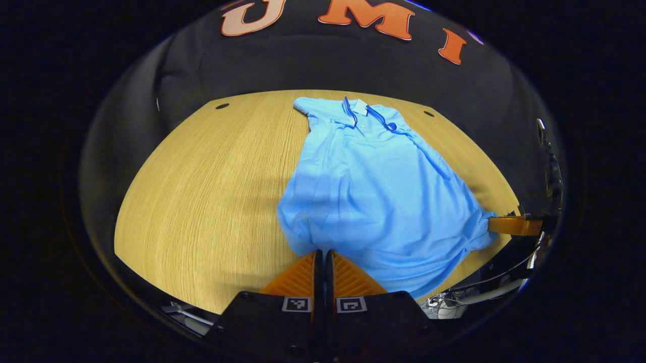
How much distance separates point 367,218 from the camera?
0.194 meters

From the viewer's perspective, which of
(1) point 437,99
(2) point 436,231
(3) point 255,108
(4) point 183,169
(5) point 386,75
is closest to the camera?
(2) point 436,231

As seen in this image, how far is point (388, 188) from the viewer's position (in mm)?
230

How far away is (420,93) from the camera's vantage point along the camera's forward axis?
1.803 feet

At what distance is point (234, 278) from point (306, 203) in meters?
0.142

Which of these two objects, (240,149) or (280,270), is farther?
(240,149)

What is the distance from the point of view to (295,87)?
565 millimetres

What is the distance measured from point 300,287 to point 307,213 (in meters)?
0.113

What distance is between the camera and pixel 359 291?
79 millimetres

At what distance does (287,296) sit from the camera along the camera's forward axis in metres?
0.067

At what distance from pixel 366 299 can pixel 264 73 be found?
0.763 m

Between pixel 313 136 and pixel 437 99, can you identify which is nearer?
pixel 313 136

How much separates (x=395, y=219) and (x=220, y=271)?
23.5cm

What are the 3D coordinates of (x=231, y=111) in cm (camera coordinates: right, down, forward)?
(-29.9, -27.3, 41.9)

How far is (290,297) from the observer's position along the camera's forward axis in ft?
0.218

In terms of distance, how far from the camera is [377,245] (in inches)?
6.67

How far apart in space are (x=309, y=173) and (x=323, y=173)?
0.83 inches

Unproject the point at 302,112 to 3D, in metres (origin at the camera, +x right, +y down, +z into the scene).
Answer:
(-0.054, -0.221, 0.397)

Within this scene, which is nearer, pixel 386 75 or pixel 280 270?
pixel 280 270

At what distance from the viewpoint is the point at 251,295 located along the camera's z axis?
0.063 m

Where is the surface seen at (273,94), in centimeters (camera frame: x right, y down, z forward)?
(-19.4, -41.0, 53.1)

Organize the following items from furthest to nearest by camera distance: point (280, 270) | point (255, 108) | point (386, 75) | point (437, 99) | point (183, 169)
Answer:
point (437, 99), point (386, 75), point (255, 108), point (183, 169), point (280, 270)

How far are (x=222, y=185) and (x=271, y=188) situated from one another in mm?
86
